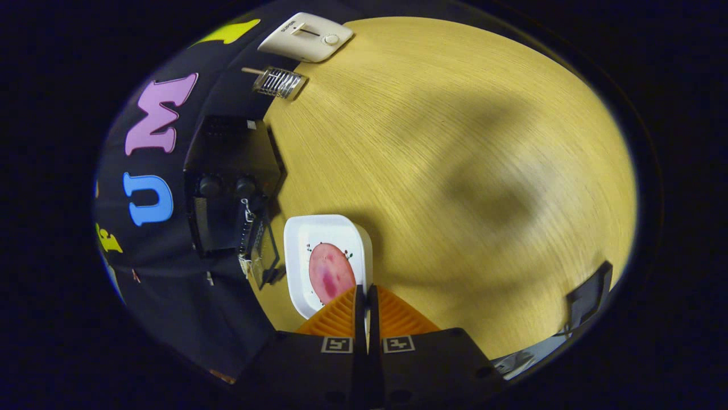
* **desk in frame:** yes
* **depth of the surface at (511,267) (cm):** 11.5
